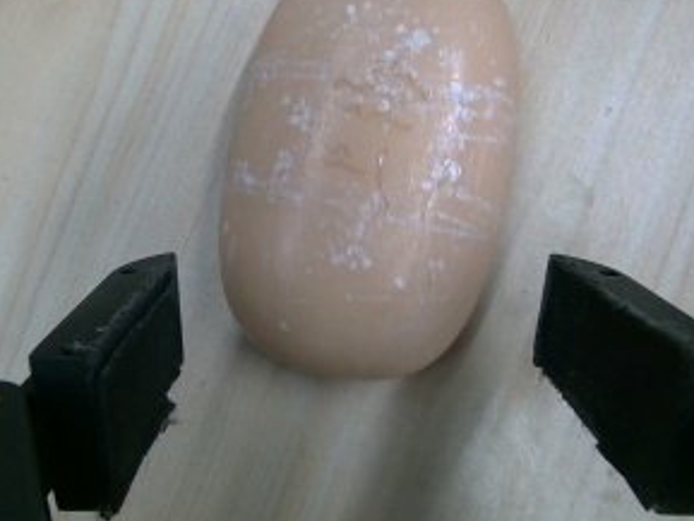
the soap seen at column 371, row 164 distance to camera: 10 cm
greater camera distance (point column 46, row 248, point column 49, row 368): point column 46, row 248
camera range gap point column 73, row 82 over point column 361, row 325: 3 cm
lens-to-point column 440, row 406 distance: 12 cm
deeper object, point column 128, row 363 vs point column 450, row 255: point column 450, row 255
dist point column 128, row 363 to the soap seen at column 371, row 164: 5 cm
